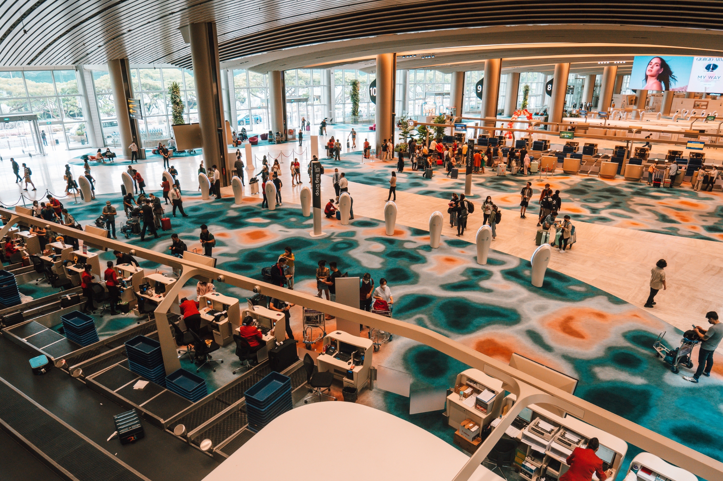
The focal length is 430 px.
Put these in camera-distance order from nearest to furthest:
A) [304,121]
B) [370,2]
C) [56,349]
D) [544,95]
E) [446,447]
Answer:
1. [446,447]
2. [56,349]
3. [370,2]
4. [304,121]
5. [544,95]

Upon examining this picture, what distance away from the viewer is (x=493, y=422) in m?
6.38

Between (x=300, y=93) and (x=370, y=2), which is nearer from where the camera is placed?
(x=370, y=2)

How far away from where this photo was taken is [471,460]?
2953 millimetres

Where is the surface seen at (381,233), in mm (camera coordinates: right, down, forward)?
(726, -255, 15586)

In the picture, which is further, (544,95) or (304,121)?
(544,95)

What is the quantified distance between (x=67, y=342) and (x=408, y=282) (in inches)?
310

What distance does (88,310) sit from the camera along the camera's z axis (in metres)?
10.2

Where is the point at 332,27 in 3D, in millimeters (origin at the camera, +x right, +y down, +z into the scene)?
(-1349, -9985, 20203)

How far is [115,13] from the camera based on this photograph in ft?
50.2

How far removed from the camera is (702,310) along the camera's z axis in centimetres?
1036

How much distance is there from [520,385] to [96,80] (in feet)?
136

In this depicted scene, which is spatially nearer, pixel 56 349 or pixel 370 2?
pixel 56 349

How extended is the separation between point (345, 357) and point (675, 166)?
904 inches

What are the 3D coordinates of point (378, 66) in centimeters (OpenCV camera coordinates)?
(117, -1206, 2988)

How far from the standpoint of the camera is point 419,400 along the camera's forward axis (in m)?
6.93

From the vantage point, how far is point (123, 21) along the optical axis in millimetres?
16750

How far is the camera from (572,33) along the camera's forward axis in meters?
21.5

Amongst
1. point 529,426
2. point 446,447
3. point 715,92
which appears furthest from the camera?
point 715,92

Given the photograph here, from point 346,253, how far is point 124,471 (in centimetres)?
900

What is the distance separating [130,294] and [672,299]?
13.5 meters

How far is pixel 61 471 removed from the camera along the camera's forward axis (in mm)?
5293

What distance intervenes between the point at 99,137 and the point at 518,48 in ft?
107
